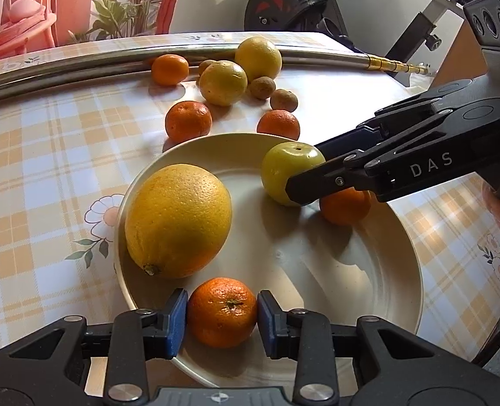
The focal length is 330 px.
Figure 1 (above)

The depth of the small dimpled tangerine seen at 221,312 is 5.2 inches.
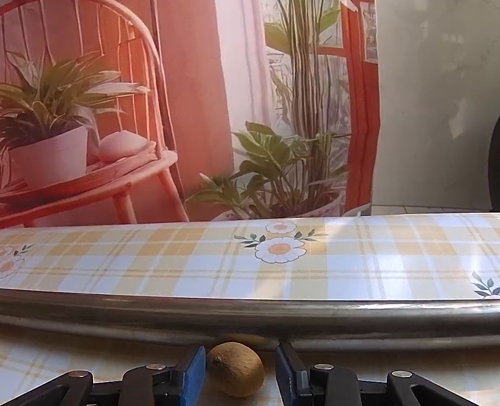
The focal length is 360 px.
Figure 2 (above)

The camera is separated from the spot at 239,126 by 26.8 inches.
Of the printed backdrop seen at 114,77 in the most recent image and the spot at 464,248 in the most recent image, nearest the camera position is the spot at 464,248 in the most recent image.
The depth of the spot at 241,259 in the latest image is 10.3 inches.
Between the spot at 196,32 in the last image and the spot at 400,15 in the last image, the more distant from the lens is the spot at 400,15 in the last image.
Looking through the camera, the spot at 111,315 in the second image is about 7.2 inches away.
